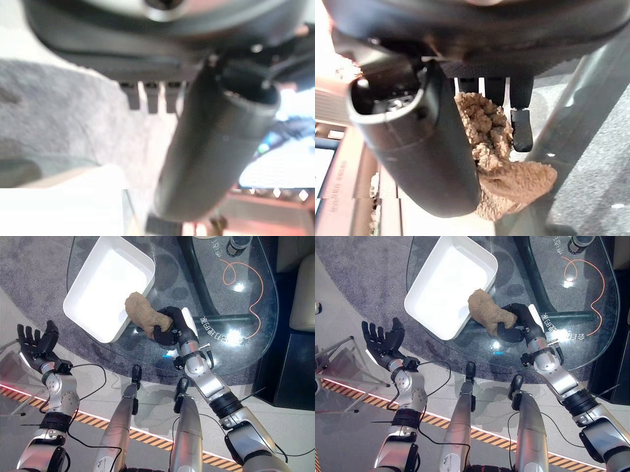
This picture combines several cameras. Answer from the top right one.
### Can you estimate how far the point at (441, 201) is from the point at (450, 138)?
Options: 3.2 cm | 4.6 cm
3.2 cm

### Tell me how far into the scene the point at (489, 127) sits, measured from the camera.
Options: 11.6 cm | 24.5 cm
11.6 cm

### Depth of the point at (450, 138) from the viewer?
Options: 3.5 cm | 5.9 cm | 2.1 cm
5.9 cm

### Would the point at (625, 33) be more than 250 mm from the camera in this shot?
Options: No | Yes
No

